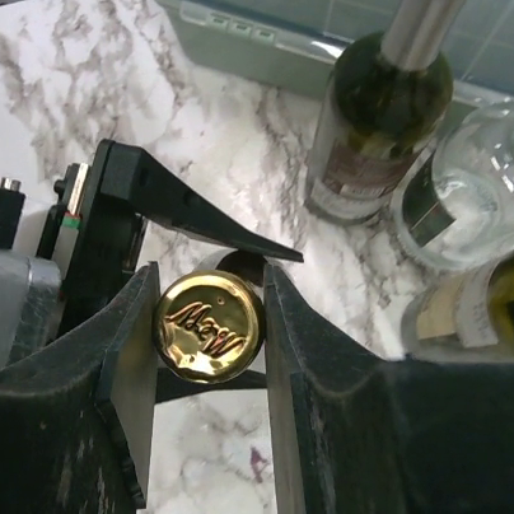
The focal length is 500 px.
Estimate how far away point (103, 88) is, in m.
0.518
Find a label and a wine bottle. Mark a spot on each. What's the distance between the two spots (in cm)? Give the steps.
Label: pixel (426, 218), depth ≈ 37.8 cm
Wine bottle: pixel (389, 93), depth ≈ 27.2 cm
Gap across the image ≈ 9.2 cm
Depth gap = 37.8 - 27.2 = 10.6 cm
Distance = √(gap across the image² + depth gap²) = √(9.2² + 10.6²) = 14.0 cm
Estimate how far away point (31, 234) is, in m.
0.184
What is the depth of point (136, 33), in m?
0.536
